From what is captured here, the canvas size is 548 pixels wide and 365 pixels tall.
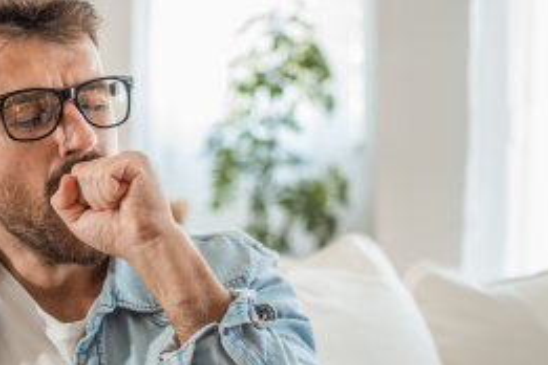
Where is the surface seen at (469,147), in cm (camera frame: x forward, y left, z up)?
(396, -67, 12)

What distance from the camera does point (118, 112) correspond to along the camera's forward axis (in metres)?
1.44

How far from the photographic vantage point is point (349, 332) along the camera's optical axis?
1761 mm

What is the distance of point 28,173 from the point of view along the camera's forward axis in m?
1.36

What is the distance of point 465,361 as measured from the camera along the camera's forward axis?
6.16ft

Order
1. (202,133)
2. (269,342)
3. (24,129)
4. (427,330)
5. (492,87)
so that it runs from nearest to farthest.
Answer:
(269,342), (24,129), (427,330), (492,87), (202,133)

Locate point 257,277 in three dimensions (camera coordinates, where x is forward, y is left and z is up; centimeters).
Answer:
(136, 2, -12)

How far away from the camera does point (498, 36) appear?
385 centimetres

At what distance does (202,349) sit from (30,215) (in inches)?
14.0

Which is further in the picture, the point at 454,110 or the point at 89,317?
the point at 454,110

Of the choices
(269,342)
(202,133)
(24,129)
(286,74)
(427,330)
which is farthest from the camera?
(202,133)

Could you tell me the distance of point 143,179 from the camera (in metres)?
1.20

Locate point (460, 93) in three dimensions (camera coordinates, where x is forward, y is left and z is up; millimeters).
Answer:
(4027, -648, 310)

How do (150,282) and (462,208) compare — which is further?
(462,208)

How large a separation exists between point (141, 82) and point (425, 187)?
2.54 m

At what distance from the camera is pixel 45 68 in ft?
4.50

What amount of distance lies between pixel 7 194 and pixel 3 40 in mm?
190

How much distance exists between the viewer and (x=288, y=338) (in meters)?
1.31

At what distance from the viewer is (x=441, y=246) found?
4.09 m

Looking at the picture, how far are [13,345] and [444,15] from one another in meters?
2.94

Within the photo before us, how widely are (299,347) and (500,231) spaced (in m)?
2.63

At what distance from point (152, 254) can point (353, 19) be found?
3.78m
